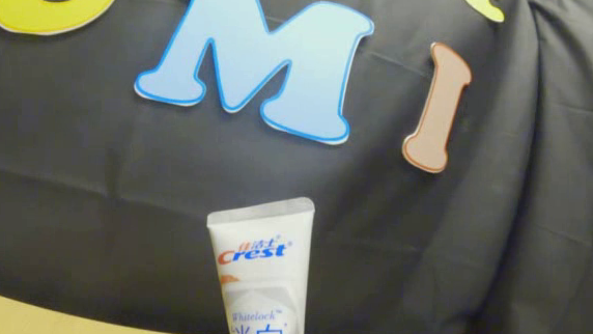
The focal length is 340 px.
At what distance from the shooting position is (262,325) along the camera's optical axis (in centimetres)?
9.6

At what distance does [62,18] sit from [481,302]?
141.1 centimetres

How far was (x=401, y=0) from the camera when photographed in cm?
74.3

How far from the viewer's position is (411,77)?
748 mm

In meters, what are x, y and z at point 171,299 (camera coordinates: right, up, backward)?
(-0.242, -0.286, -0.560)

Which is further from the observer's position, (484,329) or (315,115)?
(484,329)

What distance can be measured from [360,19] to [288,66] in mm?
240

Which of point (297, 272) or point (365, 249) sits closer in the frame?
point (297, 272)

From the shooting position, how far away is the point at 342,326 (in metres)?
0.705

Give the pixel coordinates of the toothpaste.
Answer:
(264, 301)

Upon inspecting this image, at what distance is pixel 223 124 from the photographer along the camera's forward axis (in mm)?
601

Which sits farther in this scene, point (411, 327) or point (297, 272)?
point (411, 327)

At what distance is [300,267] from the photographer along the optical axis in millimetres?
101

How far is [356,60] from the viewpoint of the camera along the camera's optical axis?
2.282 feet

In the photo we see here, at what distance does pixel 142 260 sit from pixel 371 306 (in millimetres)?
546

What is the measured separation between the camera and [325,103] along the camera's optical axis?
67.5 centimetres

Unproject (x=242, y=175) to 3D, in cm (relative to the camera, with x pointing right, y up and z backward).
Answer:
(-10.1, -1.8, -61.4)

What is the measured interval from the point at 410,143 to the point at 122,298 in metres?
0.721
